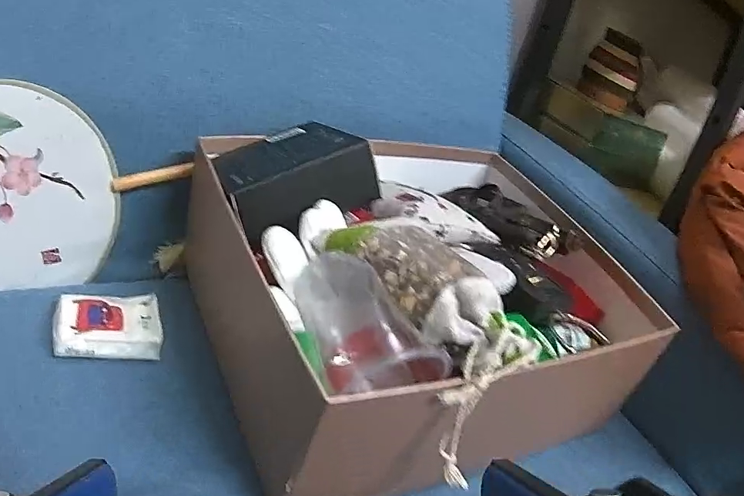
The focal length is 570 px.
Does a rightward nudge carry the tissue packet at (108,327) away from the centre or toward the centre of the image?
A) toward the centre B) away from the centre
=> A
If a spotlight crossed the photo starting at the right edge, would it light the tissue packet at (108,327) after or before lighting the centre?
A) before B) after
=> B
